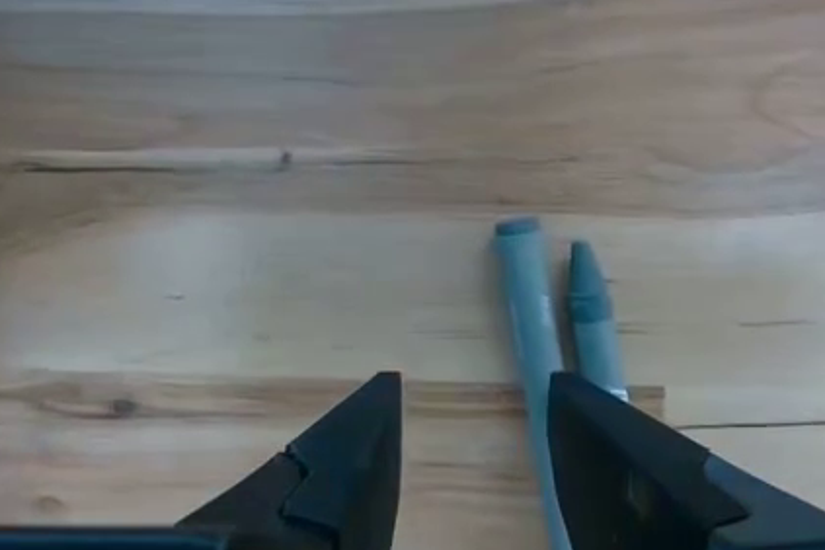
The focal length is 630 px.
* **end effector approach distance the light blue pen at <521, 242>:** 11 mm
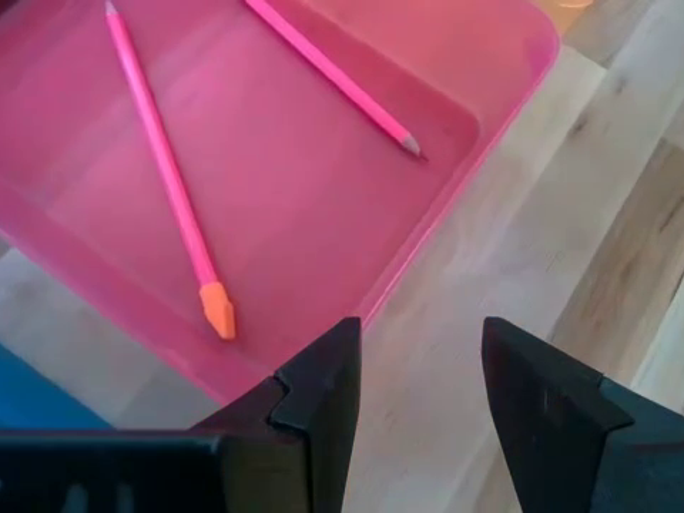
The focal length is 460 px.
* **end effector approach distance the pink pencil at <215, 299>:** 84 mm
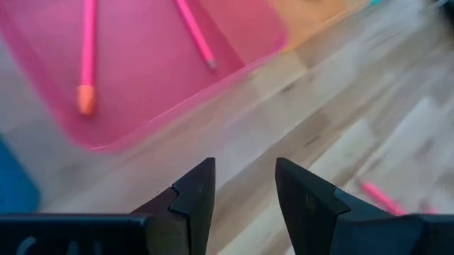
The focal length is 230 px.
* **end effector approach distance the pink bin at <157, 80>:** 127 mm
